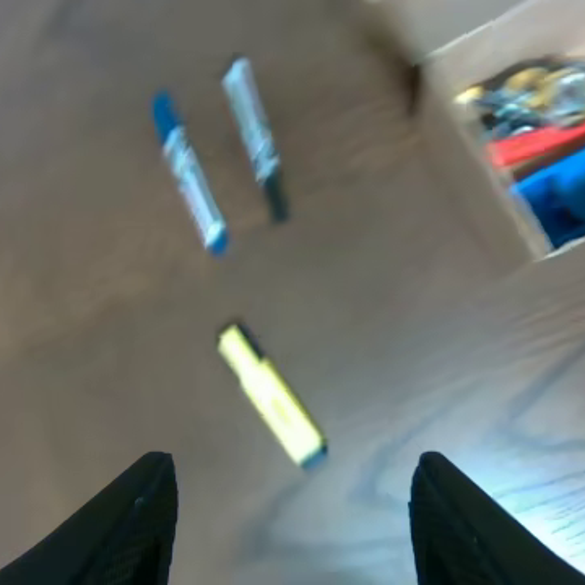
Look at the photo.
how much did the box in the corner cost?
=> i can't tell what the box cost from a photo.
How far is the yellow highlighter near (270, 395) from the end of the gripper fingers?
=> 11.9 inches
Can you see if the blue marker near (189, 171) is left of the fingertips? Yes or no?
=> Yes
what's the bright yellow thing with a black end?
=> it looks like a highlighter.
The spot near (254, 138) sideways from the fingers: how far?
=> Left: 1.1 inches
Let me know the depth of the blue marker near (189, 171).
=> 16.9 inches
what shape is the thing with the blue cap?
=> long and thin, like a stick
